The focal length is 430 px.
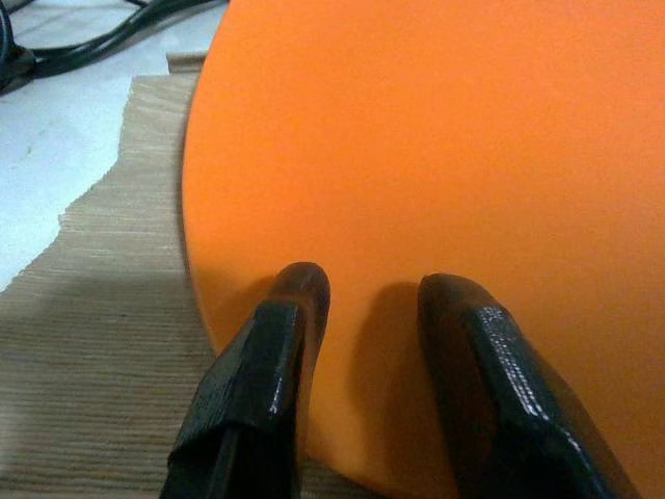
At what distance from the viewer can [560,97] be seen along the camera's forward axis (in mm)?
133

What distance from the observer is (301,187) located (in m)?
0.128

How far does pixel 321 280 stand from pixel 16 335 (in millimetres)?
98

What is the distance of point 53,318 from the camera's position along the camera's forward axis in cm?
12.6

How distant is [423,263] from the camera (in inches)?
4.39

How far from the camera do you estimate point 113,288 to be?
13.1cm

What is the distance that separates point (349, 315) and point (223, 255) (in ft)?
0.141

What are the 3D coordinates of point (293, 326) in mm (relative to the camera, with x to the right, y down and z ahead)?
(-7, 12, 69)

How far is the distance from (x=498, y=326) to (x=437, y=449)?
29 millimetres

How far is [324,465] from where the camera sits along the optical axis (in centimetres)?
8.3

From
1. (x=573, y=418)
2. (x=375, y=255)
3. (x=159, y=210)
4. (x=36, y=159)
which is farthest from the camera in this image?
(x=36, y=159)

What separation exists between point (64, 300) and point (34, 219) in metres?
0.061

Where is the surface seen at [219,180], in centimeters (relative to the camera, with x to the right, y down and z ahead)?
(-3.8, -2.3, 13.7)

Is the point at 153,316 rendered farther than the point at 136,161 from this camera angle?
No

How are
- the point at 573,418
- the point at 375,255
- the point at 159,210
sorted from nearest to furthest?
1. the point at 573,418
2. the point at 375,255
3. the point at 159,210

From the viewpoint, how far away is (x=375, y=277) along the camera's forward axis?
0.110 meters

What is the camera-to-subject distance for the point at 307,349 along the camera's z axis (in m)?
0.071

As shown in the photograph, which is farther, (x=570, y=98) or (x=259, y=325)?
(x=570, y=98)

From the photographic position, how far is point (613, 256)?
0.346 ft

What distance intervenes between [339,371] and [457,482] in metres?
0.033

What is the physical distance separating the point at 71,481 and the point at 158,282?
5.4 centimetres

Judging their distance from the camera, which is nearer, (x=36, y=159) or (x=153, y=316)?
(x=153, y=316)

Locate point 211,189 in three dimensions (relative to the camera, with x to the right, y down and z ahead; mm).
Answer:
(-40, -20, 136)
